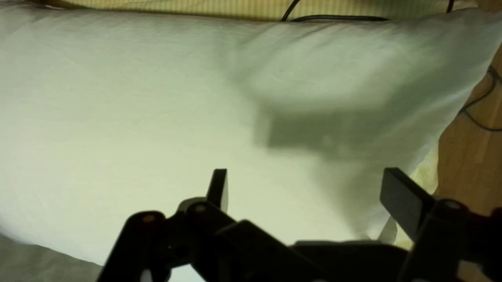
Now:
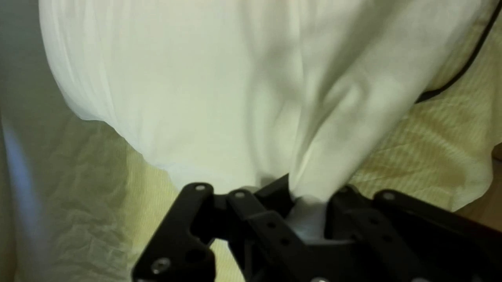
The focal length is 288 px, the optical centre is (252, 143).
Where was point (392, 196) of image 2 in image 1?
on the gripper
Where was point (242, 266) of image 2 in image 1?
on the gripper
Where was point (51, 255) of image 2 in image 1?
out of view
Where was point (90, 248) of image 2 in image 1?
out of view
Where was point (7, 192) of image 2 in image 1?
out of view
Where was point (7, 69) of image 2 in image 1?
out of view
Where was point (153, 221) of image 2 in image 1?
out of view
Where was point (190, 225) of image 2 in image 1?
on the gripper
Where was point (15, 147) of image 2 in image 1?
out of view
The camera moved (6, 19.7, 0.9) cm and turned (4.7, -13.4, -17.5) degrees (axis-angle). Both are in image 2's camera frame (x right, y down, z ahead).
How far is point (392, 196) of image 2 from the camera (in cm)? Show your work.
In image 1: it moves with the camera, so can't triangulate
Estimated depth ≈ 11.9 cm
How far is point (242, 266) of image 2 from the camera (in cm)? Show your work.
In image 1: it moves with the camera, so can't triangulate
Estimated depth ≈ 11.4 cm
